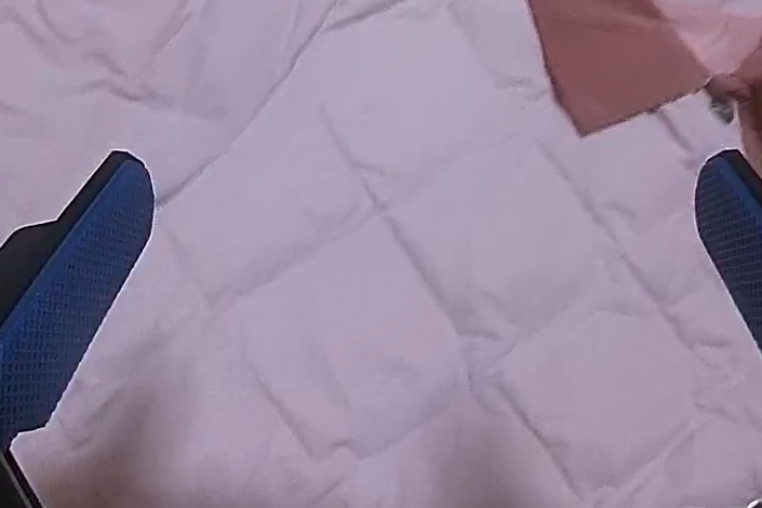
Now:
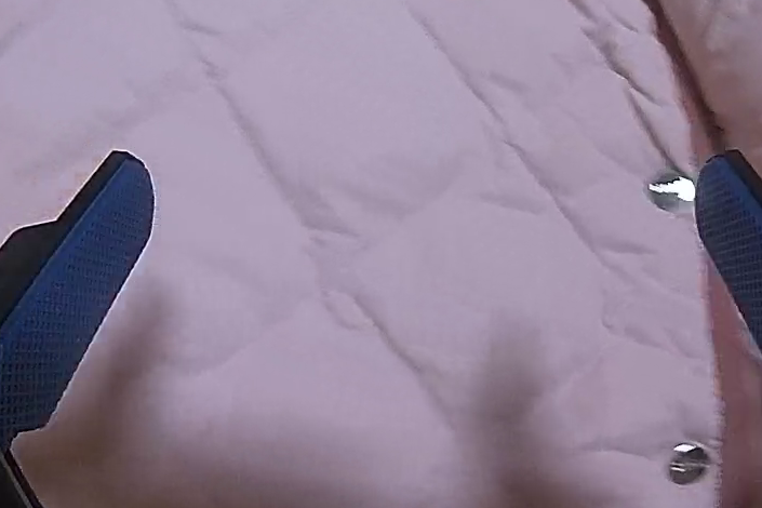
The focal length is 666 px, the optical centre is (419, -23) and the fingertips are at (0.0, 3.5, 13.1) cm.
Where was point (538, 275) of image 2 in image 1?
[644, 367]
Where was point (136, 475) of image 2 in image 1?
out of view
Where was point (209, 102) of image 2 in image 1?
[378, 230]
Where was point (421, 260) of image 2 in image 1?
[552, 358]
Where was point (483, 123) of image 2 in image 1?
[602, 245]
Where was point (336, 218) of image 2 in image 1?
[486, 327]
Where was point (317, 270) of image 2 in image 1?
[468, 369]
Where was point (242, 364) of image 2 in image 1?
[407, 447]
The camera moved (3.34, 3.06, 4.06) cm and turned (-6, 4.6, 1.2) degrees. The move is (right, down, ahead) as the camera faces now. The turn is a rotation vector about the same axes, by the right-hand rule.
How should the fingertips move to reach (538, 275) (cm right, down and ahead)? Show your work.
Match in image 1: (644, 367)
Lens distortion: too large to triangulate
Estimated depth ≈ 19.1 cm
Right of the camera ≈ 3.7 cm
Down from the camera ≈ 9.3 cm
From the fingertips = (right, down, depth) - fingertips = (3.7, 9.3, 19.1) - (0.0, 3.5, 13.1) = (3.7, 5.8, 6.0) cm
Is that point where the fingertips would close? no
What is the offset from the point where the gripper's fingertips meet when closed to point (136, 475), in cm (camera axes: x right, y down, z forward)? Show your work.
Match in image 1: out of view, so can't triangulate
Estimated depth ≈ 13.0 cm
Right of the camera ≈ -7.6 cm
Down from the camera ≈ 13.4 cm
From the fingertips = (right, down, depth) - fingertips = (-7.6, 13.4, 13.0) - (0.0, 3.5, 13.1) = (-7.6, 9.9, -0.1) cm
Is that point where the fingertips would close? no
